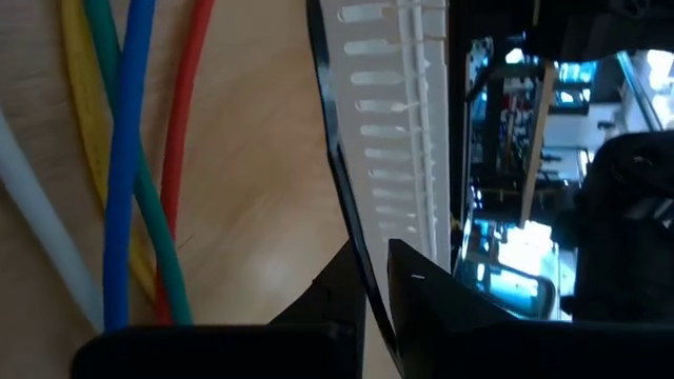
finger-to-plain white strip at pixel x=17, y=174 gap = 3.4 inches
